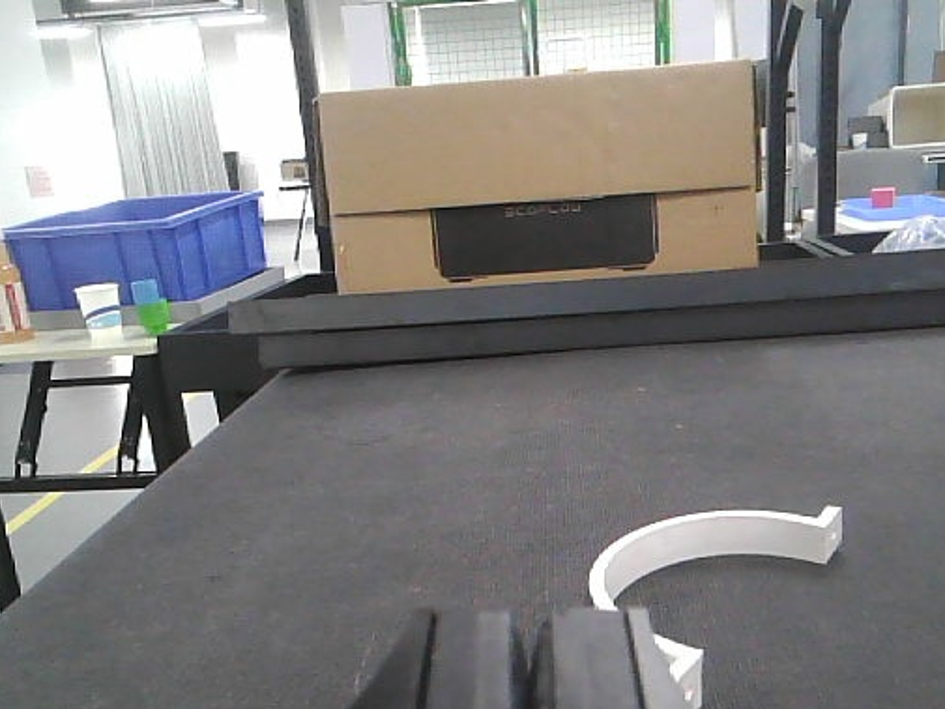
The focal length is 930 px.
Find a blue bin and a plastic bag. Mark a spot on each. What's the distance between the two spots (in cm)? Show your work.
Blue bin: pixel (199, 242), depth ≈ 164.1 cm
Plastic bag: pixel (927, 232), depth ≈ 172.6 cm
Gap in the image plane ≈ 131.9 cm
Depth gap = 172.6 - 164.1 = 8.5 cm
Straight-line distance = √(gap in the image plane² + depth gap²) = √(131.9² + 8.5²) = 132.2 cm
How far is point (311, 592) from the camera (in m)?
0.52
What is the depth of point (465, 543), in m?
0.56
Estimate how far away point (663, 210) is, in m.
0.99
